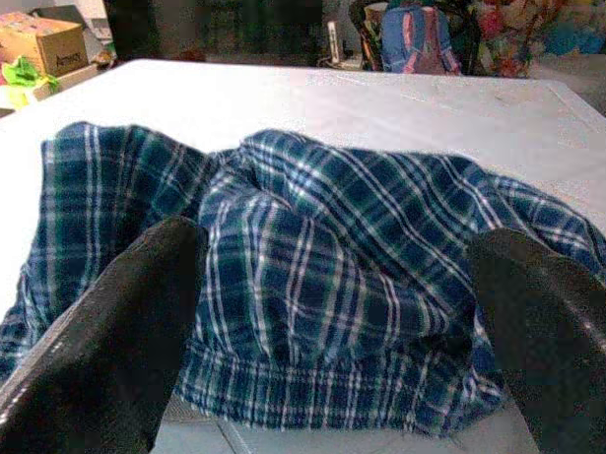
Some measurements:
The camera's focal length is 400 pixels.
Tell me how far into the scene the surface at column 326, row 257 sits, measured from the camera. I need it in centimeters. 14.9
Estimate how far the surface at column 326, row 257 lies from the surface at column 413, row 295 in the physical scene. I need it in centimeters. 3.8
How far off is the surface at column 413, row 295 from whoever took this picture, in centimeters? 15.6
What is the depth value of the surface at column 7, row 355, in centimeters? 18.9
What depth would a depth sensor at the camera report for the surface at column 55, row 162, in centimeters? 15.4
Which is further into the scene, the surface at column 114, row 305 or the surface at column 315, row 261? surface at column 315, row 261
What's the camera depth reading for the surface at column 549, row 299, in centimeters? 7.1
